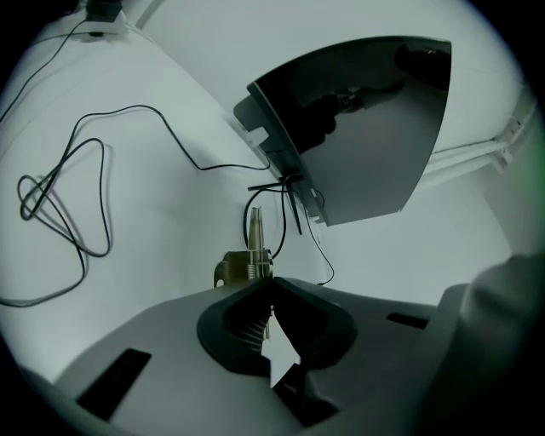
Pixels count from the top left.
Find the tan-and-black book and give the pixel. I can't answer that: there isn't a tan-and-black book in the photo.
From where the camera stands, is pixel (365, 149) or pixel (386, 178) closer? Use a full sentence. Between pixel (365, 149) and pixel (386, 178), the one that comes first in depth is pixel (365, 149).
